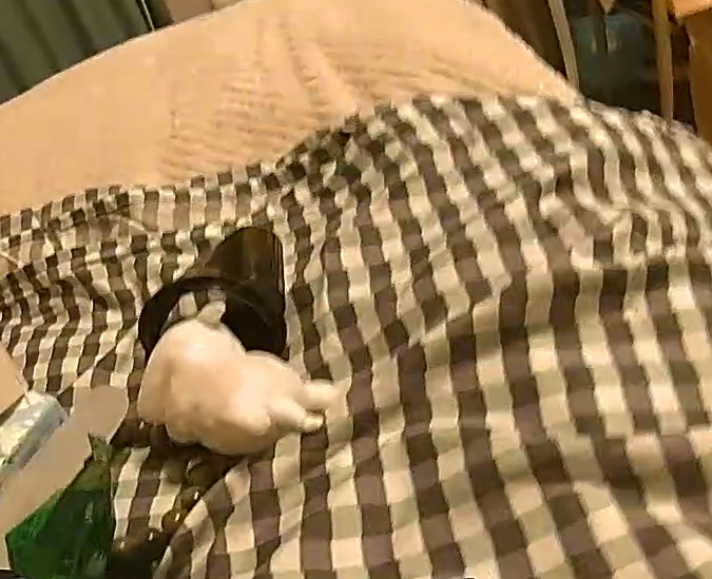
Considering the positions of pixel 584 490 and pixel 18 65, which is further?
pixel 18 65

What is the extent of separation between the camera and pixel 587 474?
17.1cm

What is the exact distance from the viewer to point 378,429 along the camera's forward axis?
8.56 inches

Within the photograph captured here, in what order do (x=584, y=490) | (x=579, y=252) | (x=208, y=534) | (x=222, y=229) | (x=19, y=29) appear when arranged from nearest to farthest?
(x=584, y=490), (x=208, y=534), (x=579, y=252), (x=222, y=229), (x=19, y=29)

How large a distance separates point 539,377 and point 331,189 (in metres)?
0.171

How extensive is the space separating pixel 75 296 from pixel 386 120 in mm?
202

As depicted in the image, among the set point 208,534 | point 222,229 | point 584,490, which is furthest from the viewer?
point 222,229

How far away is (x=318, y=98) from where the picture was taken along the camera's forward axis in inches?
15.96

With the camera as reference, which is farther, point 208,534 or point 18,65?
point 18,65

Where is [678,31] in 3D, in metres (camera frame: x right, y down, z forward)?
(0.788, -0.641, 1.341)

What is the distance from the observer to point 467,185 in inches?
11.77

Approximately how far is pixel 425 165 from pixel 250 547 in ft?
0.637

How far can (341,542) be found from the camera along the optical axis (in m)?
0.184

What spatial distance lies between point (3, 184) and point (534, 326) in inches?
16.60

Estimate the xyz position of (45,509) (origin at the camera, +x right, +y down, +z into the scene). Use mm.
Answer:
(-96, 67, 178)

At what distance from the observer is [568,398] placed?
0.199 m

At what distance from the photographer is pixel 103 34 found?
2121mm

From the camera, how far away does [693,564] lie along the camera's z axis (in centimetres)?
13.4

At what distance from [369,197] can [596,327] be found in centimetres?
13.7

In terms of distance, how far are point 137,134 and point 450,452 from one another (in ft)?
1.179

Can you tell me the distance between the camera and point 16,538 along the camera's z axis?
0.570 feet

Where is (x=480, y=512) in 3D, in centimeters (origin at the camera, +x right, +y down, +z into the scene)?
(3.8, 6.2, 17.8)

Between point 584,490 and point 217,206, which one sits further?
point 217,206
